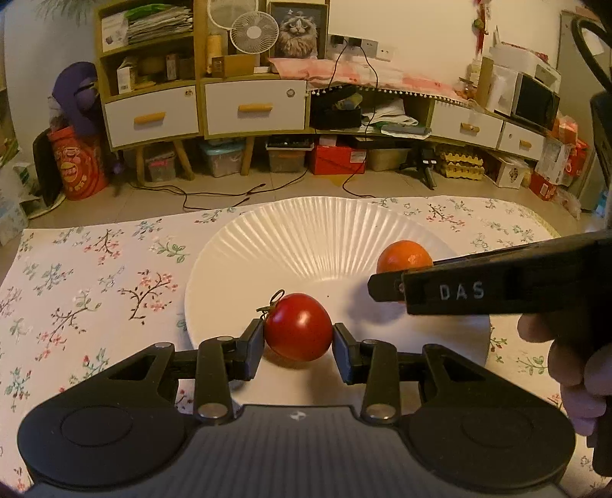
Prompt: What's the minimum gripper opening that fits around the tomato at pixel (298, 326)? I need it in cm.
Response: 3.4 cm

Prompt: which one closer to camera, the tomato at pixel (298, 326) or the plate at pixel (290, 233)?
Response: the tomato

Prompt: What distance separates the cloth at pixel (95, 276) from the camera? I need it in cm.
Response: 22.7 cm

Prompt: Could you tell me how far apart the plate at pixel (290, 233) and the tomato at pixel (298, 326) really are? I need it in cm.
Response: 11.7 cm

